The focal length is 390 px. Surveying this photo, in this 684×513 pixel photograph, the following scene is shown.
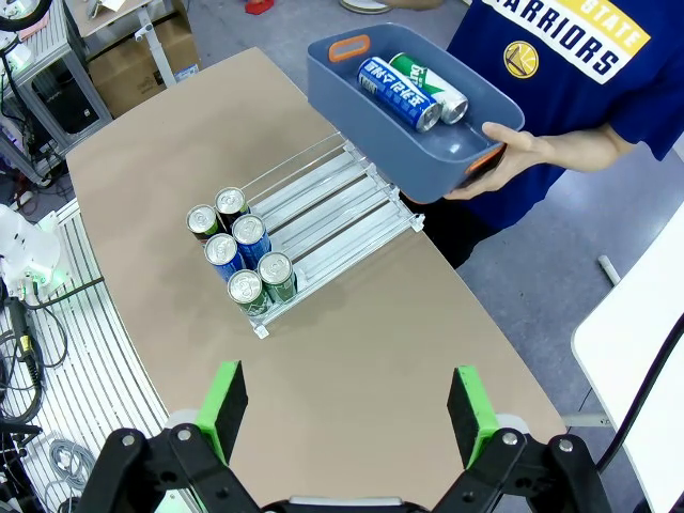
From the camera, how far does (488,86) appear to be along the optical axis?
47.3 centimetres

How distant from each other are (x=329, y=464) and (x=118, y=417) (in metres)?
0.50

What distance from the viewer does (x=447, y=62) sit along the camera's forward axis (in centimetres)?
50.2

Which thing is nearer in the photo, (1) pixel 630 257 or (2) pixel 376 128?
(2) pixel 376 128

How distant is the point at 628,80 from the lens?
15.74 inches

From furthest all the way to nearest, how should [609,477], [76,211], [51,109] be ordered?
[51,109], [609,477], [76,211]

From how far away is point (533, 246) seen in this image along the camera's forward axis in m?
1.74

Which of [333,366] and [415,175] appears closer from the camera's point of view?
[415,175]

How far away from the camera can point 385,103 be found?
1.719 feet

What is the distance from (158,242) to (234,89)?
1.399 ft

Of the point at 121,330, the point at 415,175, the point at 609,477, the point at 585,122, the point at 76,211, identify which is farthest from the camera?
the point at 609,477

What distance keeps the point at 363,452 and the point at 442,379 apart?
0.623 ft

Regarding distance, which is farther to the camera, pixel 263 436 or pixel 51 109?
pixel 51 109

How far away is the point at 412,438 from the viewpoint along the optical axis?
621mm

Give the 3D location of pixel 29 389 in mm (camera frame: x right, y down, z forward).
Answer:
(-797, 313, 713)

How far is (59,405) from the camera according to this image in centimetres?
71.7

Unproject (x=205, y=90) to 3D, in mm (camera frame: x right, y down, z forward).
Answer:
(-344, -444, 862)

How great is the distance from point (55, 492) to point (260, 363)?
67.7 centimetres

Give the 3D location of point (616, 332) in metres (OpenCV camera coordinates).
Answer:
(0.612, 0.148, 0.703)

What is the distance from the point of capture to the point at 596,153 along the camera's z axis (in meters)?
0.50

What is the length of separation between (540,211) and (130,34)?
2.42m

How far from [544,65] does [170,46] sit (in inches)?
72.28

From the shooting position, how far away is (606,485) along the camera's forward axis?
4.443 feet
